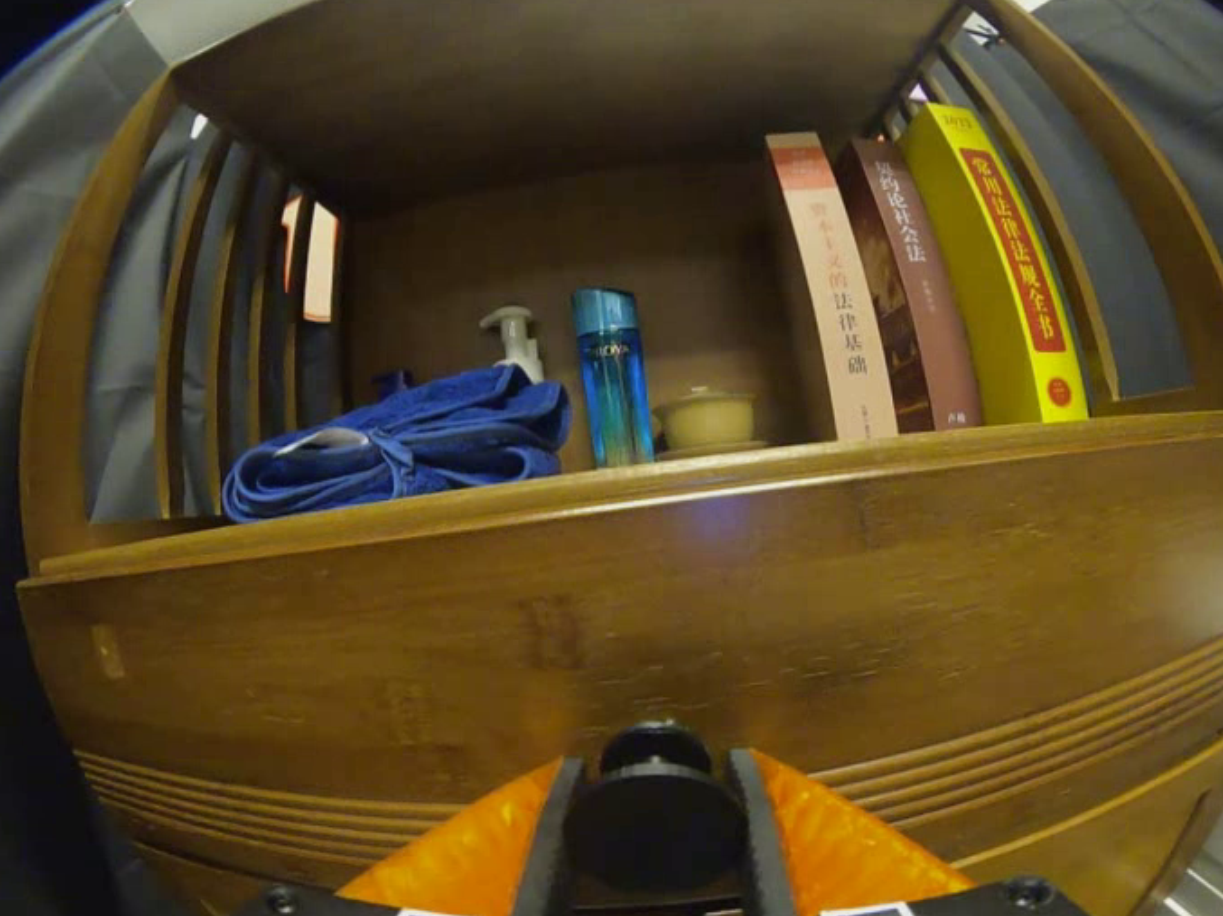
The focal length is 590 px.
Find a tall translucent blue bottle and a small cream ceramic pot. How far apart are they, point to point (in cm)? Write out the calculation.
Tall translucent blue bottle: at (606, 326), depth ~ 47.3 cm
Small cream ceramic pot: at (710, 416), depth ~ 45.7 cm
Offset across the image ~ 12.8 cm
Depth offset = 47.3 - 45.7 = 1.6 cm
Straight-line distance = sqrt(offset across the image**2 + depth offset**2) = sqrt(12.8**2 + 1.6**2) = 12.9 cm
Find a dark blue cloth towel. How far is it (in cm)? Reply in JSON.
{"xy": [468, 430], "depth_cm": 29.3}
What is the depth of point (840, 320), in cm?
34.7
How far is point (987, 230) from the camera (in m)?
0.288
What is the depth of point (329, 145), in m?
0.404
